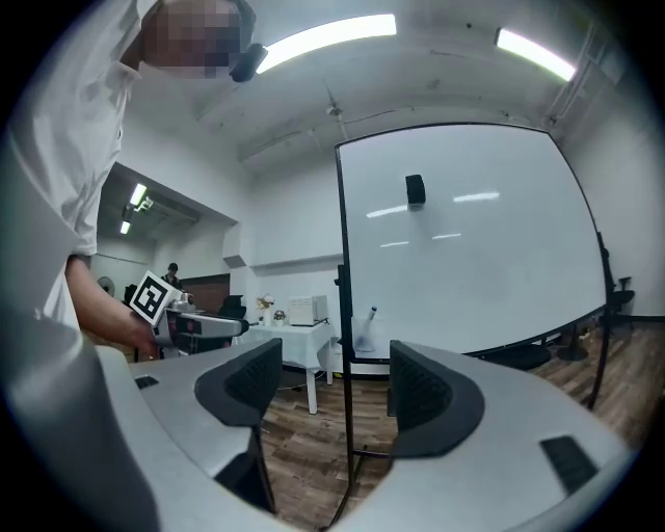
the camera and the spot at 209,270 less than 100 centimeters apart? Yes or no?
=> no
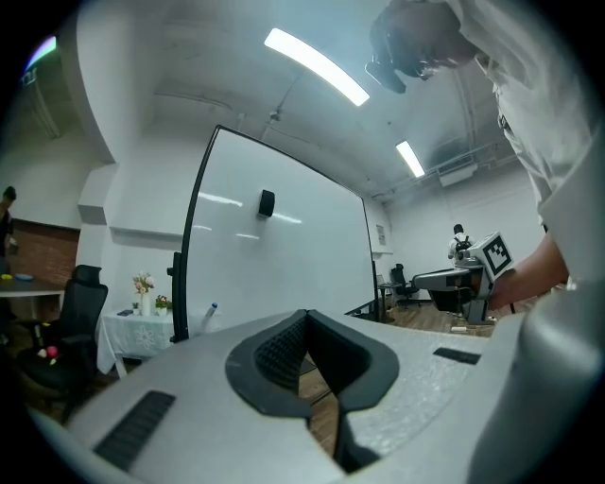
the camera and the spot at 240,259 less than 24 centimeters apart? Yes or no?
=> no
